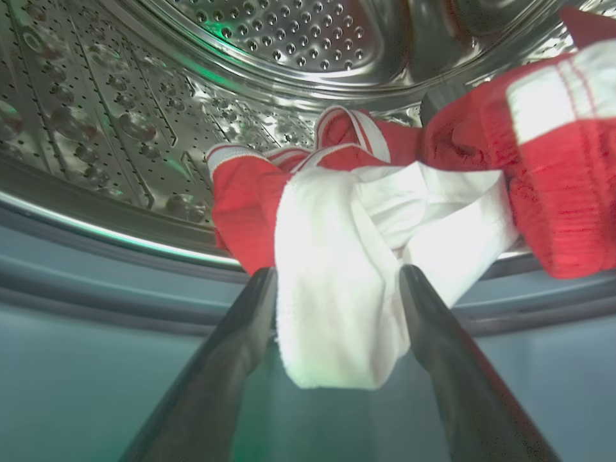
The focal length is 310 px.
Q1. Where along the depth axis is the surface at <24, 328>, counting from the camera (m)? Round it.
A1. 0.11m

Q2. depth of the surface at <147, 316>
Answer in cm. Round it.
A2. 12cm

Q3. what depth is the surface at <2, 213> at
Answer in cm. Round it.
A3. 13cm

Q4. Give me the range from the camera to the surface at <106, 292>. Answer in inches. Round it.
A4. 5in

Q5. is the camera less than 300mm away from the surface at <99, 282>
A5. Yes

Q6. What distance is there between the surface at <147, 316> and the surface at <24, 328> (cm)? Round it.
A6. 4cm

